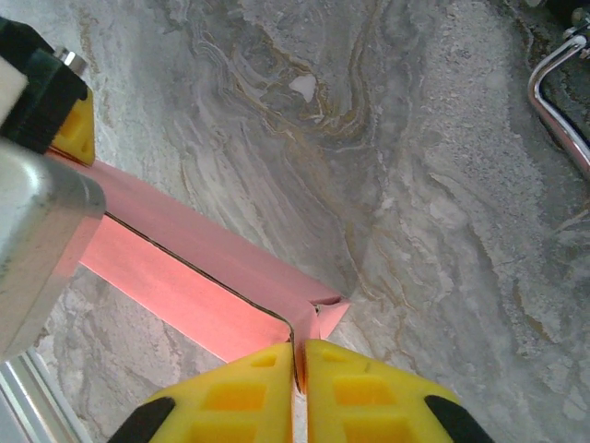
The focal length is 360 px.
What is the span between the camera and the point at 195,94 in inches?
11.09

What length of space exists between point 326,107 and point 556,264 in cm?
17.4

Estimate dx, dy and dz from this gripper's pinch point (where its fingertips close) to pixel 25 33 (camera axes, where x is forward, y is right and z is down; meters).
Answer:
(0.014, -0.082, -0.092)

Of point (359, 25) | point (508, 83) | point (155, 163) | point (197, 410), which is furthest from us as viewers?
point (155, 163)

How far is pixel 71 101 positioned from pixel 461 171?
0.211m

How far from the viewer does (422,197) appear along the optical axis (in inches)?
9.10

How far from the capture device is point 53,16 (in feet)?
1.082

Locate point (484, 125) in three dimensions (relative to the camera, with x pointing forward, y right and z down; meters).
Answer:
(0.229, 0.121, -0.061)

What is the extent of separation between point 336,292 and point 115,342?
0.168m

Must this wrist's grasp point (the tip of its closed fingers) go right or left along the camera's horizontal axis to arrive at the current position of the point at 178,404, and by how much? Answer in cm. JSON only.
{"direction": "left", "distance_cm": 2.2}

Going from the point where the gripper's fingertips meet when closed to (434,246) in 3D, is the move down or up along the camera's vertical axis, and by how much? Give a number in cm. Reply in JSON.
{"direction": "up", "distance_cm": 2.0}

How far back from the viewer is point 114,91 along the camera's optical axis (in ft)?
0.986

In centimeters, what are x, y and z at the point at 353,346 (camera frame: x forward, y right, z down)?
(22.7, 3.6, 7.9)

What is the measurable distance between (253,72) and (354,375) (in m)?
0.251

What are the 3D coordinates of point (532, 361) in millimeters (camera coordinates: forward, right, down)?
(204, 135, 80)

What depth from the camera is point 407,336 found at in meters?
0.221

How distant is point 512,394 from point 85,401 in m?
0.287

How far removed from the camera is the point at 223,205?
26.2 cm

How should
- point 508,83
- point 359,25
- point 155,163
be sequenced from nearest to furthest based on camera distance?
1. point 508,83
2. point 359,25
3. point 155,163

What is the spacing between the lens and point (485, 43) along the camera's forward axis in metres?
0.237

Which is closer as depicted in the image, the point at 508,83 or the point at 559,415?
the point at 559,415

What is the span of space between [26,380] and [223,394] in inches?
11.71

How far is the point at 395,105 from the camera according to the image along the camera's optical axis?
244 mm

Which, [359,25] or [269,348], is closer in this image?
[269,348]

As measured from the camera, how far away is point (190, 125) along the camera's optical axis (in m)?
0.279

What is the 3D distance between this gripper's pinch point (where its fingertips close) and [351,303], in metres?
0.143
